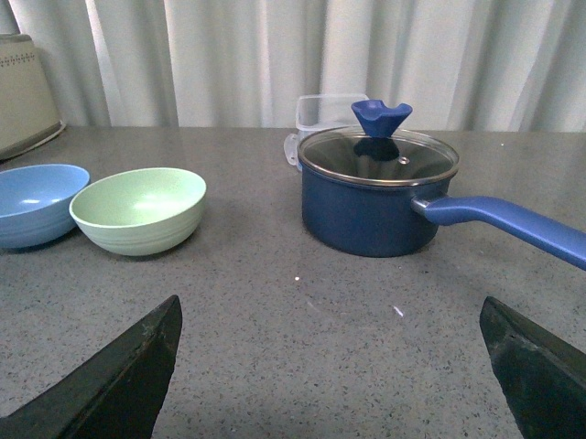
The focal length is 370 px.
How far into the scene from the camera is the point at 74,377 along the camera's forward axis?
0.225ft

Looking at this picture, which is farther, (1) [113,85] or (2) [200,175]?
(1) [113,85]

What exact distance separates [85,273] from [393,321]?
29.8 centimetres

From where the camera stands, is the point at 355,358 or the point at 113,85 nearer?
the point at 355,358

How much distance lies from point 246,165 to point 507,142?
0.524 metres

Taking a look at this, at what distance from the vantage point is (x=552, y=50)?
0.719 m

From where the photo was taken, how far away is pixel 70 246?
39.9 cm

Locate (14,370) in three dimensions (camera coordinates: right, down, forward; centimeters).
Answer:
(-20.4, 10.7, 26.4)

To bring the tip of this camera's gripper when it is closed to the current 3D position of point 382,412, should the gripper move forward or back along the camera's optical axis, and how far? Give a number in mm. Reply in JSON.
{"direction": "forward", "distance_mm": 136}

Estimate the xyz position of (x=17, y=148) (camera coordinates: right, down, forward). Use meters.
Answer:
(-0.493, -0.135, 0.646)

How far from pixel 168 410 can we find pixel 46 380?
9.6 centimetres

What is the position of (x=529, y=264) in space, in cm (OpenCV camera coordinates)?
(24.4, 4.2, 37.3)

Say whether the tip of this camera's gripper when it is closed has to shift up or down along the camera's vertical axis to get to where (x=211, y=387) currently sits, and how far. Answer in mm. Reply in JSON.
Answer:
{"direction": "down", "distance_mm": 91}

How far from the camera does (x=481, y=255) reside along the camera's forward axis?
38.7 cm

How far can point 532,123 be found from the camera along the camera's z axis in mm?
807

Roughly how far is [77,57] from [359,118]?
0.673 meters

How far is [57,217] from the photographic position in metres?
0.379

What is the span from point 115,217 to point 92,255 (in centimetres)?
5.2

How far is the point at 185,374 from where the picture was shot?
26.1cm

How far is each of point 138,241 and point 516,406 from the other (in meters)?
0.328

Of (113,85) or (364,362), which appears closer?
(364,362)

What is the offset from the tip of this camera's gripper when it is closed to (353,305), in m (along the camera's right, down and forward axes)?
(0.046, 0.049, 0.223)

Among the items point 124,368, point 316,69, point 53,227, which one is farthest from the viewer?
point 316,69

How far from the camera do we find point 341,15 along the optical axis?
66.2 centimetres

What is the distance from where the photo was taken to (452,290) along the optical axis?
33.9 centimetres

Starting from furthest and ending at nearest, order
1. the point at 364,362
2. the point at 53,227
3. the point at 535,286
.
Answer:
1. the point at 53,227
2. the point at 535,286
3. the point at 364,362

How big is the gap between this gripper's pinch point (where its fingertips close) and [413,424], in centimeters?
18.0
